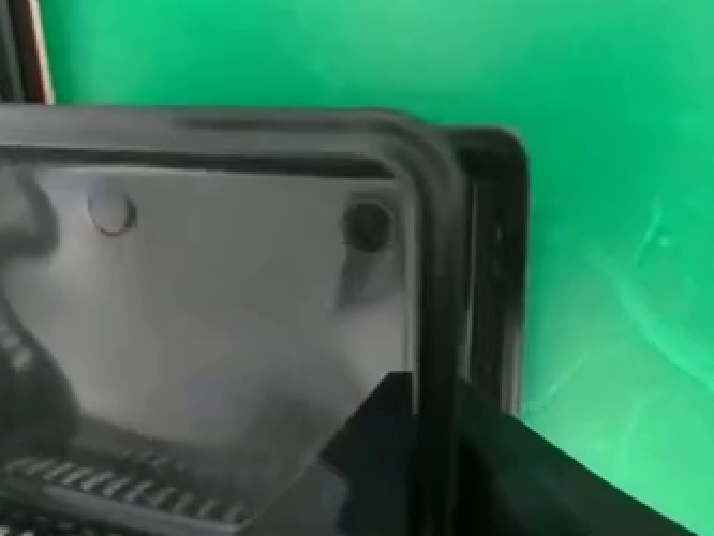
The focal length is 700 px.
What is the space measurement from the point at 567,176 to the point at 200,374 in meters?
0.116

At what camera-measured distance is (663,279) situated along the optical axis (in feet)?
0.582

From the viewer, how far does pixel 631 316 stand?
182mm

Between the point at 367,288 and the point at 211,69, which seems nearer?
the point at 367,288

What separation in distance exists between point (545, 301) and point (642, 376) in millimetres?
33

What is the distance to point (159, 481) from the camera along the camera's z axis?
213 mm

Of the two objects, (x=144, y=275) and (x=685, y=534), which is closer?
(x=685, y=534)

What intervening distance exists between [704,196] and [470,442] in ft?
0.392

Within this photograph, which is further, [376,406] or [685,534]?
[376,406]

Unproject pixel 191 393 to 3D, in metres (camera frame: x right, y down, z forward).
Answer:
(-0.049, 0.037, 0.204)

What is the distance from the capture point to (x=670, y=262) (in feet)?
0.577

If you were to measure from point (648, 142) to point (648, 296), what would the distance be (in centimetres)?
4.0

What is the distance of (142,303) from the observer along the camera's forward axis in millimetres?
201

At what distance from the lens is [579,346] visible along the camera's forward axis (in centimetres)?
18.8

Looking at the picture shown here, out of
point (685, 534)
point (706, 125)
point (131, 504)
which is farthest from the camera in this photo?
point (131, 504)

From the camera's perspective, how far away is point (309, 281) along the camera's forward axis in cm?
18.5

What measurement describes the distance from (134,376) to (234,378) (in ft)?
0.109

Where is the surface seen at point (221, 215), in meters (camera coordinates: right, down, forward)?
(-0.036, -0.014, 0.188)

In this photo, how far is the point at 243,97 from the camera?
0.658ft

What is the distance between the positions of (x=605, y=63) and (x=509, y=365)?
0.257 feet

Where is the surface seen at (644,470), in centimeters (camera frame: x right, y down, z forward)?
(8.0, 5.7, 19.1)

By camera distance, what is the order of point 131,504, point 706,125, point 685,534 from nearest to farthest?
1. point 685,534
2. point 706,125
3. point 131,504

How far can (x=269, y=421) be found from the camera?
0.650ft
